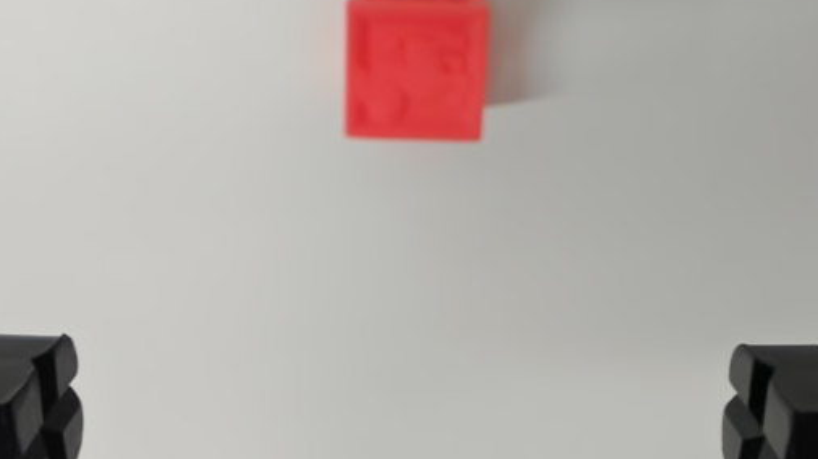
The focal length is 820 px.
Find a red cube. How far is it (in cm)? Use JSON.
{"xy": [416, 50], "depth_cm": 31.0}
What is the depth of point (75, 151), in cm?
37.3
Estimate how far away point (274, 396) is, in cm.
40.8
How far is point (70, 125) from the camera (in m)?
0.37
